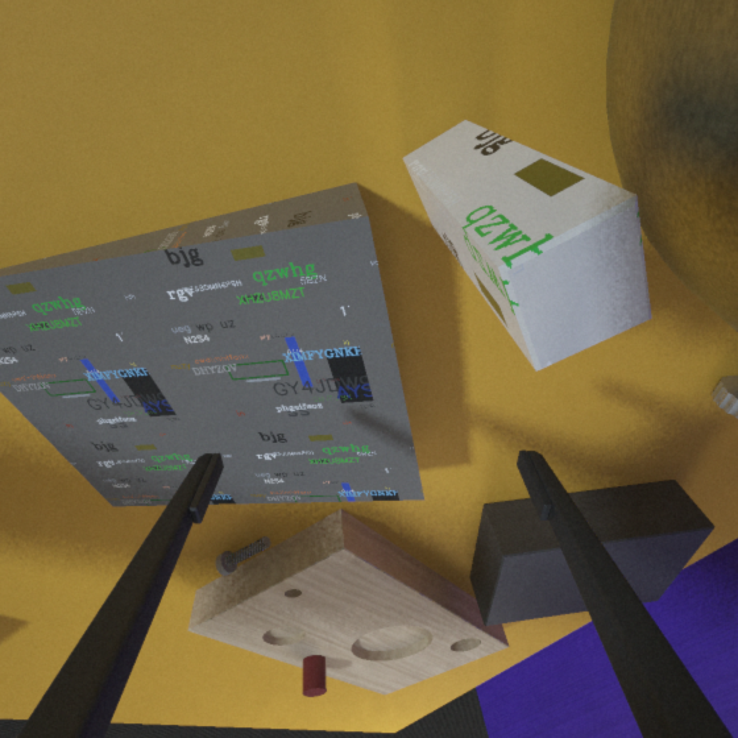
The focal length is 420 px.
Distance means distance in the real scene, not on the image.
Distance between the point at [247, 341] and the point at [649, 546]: 222 millimeters
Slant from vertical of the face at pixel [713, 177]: 0°
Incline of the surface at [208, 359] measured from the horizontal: 13°
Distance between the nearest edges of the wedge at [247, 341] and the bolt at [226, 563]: 42 millimeters
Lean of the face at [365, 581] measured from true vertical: 90°
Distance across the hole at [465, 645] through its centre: 21 millimeters
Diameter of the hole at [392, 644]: 53 millimeters
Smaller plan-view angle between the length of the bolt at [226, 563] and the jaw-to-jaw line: 34°
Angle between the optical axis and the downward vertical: 37°
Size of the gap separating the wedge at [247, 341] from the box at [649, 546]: 69 millimeters
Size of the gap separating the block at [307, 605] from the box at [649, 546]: 12 millimeters
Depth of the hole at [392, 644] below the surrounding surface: 6 millimeters
